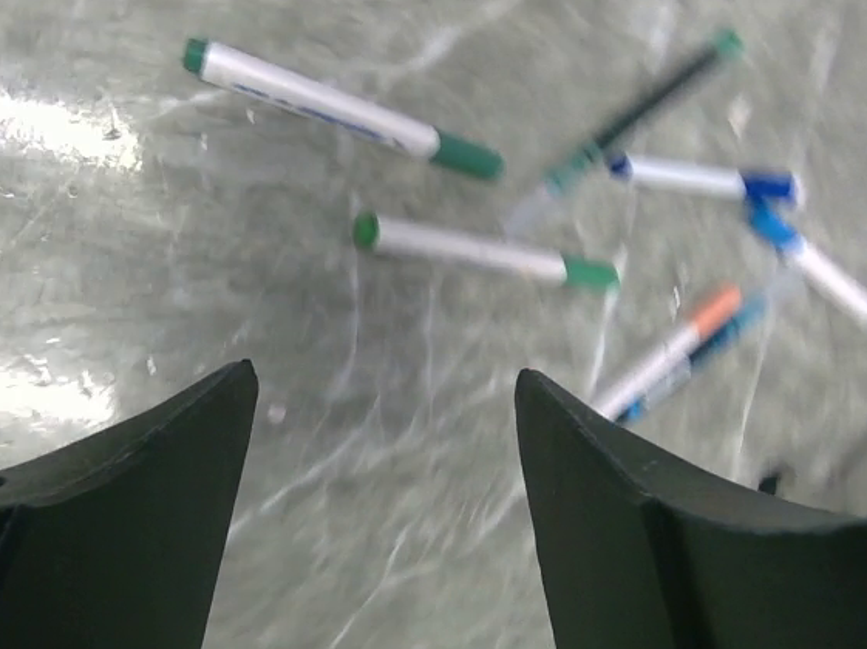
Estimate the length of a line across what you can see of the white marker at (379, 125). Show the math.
True span ≈ 12.5 cm
Opposite edges: (186, 52), (499, 170)
Span in pixels = sqrt((499 - 186)^2 + (170 - 52)^2) = 335 px
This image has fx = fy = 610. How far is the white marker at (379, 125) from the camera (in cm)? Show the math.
Depth = focal length * true span / span in pixels = 610 * 12.5 / 335 = 22.8 cm
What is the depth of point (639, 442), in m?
0.10
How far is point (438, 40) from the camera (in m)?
0.23
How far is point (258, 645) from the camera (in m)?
0.26
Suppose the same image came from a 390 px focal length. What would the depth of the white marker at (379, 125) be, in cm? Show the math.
Depth = focal length * true span / span in pixels = 390 * 12.5 / 335 = 14.6 cm
